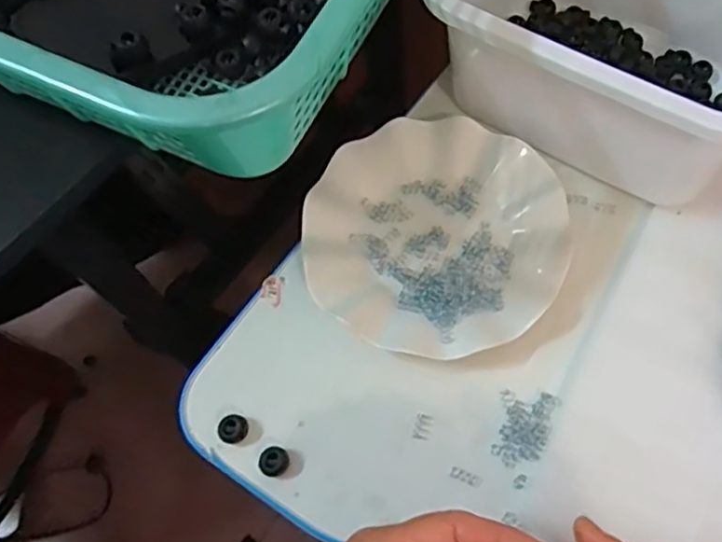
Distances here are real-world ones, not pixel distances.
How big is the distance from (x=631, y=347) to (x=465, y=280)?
0.122 m

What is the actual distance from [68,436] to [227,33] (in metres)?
0.923

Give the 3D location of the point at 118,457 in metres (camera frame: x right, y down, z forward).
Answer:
(-0.401, 0.316, 1.110)

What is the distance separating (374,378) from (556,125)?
0.720ft

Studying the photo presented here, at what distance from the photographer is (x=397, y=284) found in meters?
0.431

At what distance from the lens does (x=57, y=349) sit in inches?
44.31

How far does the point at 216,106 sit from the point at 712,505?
35.7 cm

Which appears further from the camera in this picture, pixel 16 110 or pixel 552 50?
pixel 16 110

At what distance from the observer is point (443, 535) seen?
0.279 m

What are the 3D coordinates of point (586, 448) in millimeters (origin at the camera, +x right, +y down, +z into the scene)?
(144, 113, 379)

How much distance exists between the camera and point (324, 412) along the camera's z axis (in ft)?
1.336

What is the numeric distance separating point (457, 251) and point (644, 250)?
0.137 m

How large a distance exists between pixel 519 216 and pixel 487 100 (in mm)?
94

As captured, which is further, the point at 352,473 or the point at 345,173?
the point at 345,173

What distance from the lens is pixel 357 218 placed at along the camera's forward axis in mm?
454

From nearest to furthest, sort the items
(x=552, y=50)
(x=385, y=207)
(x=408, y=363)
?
1. (x=552, y=50)
2. (x=408, y=363)
3. (x=385, y=207)

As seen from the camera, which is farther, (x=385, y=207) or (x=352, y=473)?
(x=385, y=207)

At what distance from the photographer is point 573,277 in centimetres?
42.7

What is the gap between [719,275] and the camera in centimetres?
40.9

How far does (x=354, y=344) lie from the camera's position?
0.419m

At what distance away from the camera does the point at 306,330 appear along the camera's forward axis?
1.410 ft

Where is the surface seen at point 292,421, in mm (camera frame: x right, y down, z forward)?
(-42, 97, 408)

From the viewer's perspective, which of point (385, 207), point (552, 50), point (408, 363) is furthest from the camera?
point (385, 207)
